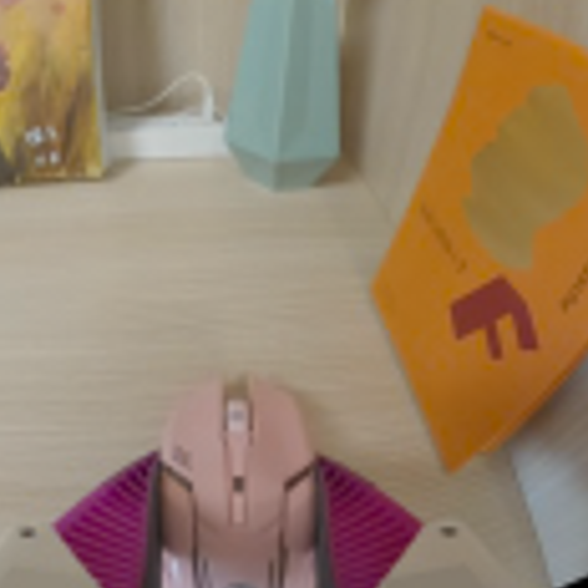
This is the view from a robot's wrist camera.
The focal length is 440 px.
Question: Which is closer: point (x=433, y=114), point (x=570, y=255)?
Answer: Point (x=570, y=255).

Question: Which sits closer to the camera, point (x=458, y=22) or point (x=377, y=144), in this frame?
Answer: Point (x=458, y=22).

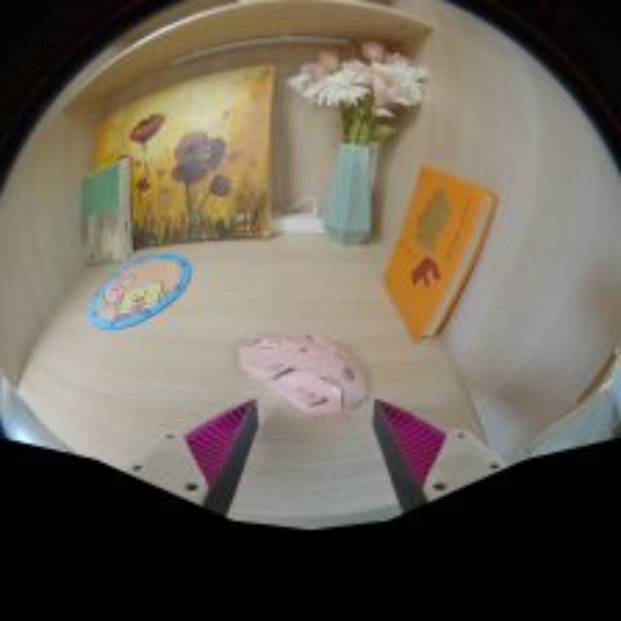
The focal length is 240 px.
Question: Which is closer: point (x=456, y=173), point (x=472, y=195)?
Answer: Point (x=472, y=195).

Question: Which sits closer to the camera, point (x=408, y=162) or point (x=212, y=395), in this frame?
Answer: Point (x=212, y=395).

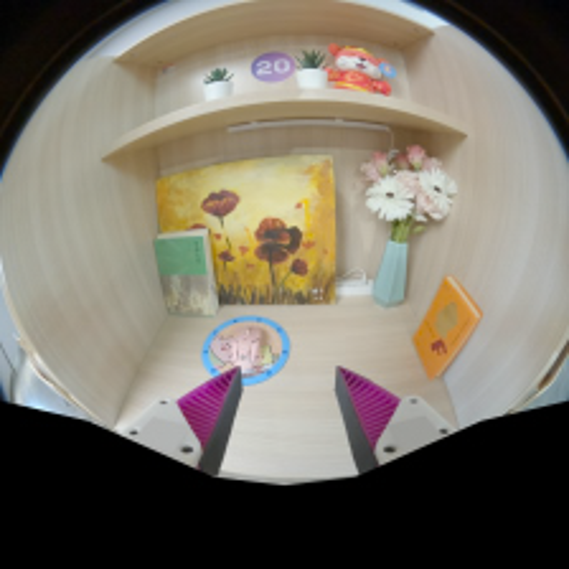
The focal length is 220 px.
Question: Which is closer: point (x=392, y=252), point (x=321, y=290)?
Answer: Point (x=392, y=252).

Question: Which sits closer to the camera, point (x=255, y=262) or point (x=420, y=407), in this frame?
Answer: Point (x=420, y=407).

